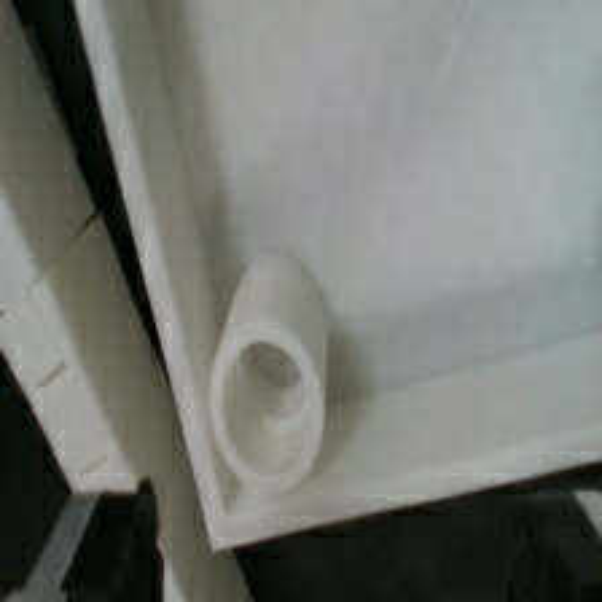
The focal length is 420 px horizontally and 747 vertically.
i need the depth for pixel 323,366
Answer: 4.5 inches.
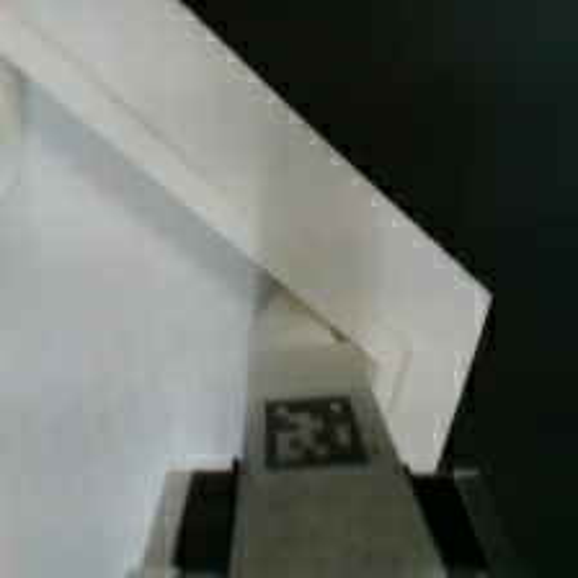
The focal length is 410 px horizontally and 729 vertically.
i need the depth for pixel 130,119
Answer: 4.3 inches.
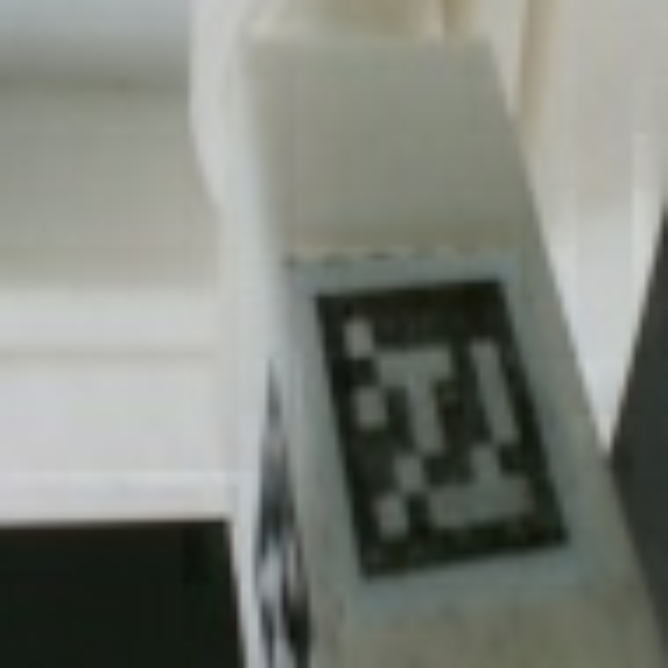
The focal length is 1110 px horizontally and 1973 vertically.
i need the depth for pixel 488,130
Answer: 4.9 inches.
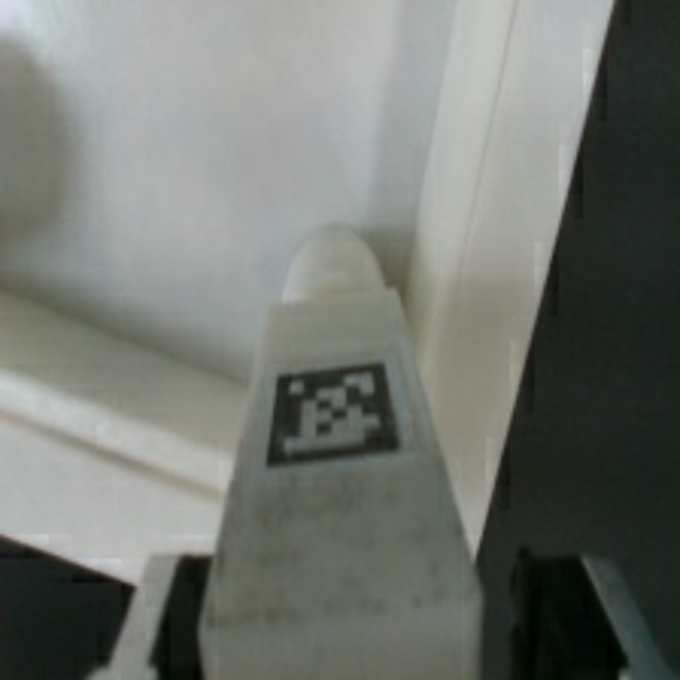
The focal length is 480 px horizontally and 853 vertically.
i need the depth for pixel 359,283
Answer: 4.8 inches.
